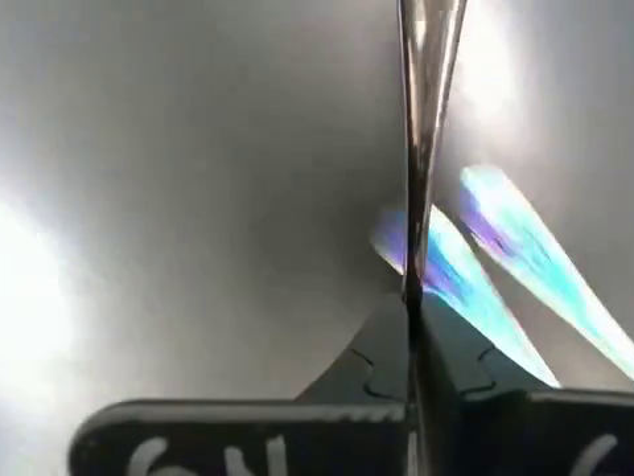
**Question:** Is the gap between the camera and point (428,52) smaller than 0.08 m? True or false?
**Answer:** false

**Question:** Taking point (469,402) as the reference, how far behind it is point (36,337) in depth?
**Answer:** 0.096 m

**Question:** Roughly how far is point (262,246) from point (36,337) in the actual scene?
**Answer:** 0.087 m

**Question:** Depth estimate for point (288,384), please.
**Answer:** 0.140 m

